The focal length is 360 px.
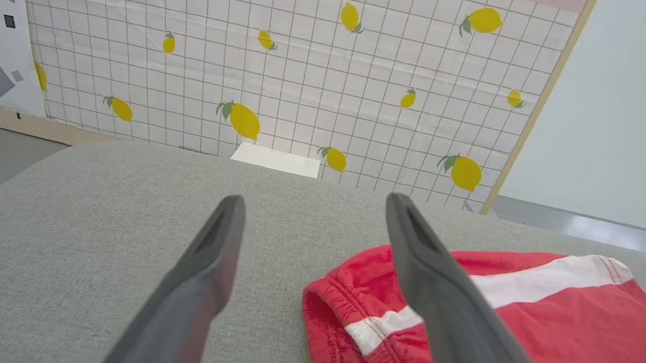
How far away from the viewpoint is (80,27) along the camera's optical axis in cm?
82.7

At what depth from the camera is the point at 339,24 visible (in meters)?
0.785

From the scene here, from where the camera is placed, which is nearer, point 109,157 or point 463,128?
point 109,157

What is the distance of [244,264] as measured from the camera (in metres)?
0.275

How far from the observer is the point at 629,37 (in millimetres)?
908

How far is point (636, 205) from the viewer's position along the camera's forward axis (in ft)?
3.719

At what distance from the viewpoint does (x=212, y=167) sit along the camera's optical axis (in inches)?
16.09

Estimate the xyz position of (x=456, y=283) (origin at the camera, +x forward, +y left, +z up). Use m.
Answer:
(0.075, -0.027, -0.021)

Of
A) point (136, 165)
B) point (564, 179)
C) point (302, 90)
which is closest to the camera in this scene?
point (136, 165)

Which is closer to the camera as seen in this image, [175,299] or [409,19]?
[175,299]

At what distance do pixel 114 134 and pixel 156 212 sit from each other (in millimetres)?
809

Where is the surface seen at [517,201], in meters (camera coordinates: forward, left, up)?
(1.164, -0.619, -0.062)

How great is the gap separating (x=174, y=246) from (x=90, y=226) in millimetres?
77

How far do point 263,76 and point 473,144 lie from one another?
1.778 ft

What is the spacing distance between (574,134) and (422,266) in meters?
1.194

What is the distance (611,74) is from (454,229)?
2.943ft

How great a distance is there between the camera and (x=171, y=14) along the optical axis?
79.7cm

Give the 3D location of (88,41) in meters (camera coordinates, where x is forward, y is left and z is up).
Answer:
(0.844, 0.587, 0.351)

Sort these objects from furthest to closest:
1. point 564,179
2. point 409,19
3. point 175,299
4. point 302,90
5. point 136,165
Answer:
point 564,179
point 302,90
point 409,19
point 136,165
point 175,299

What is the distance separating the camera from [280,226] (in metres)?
0.327

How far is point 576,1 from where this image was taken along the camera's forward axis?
2.410 ft

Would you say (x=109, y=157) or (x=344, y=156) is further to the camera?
(x=344, y=156)

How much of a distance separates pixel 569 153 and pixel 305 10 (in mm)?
865
